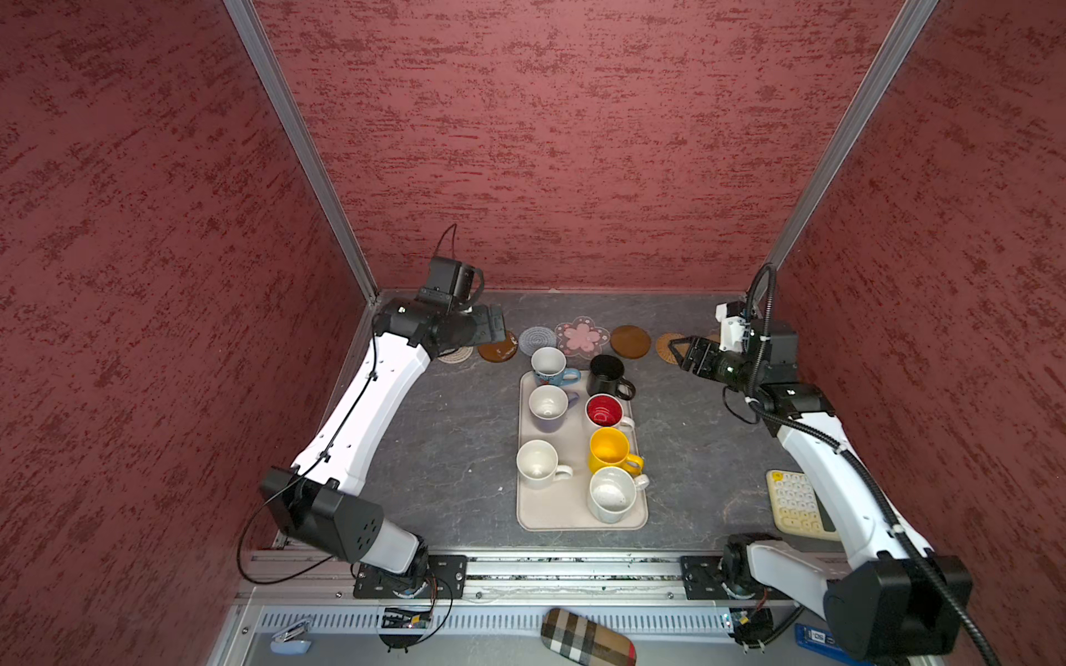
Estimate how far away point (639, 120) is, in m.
0.863
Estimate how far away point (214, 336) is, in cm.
68.4
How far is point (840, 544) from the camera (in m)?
0.802
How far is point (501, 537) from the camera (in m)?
0.809
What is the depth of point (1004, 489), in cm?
58.9
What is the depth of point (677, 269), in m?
1.197
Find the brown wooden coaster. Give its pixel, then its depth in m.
(630, 342), 1.115 m
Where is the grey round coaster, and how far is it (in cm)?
(532, 338), 111.6 cm
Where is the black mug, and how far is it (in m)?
(606, 376), 0.997 m
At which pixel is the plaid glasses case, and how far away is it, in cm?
(567, 632), 67.7 cm
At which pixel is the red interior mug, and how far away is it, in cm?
(603, 410), 94.9 cm
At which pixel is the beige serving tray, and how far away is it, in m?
(580, 473), 0.882 m
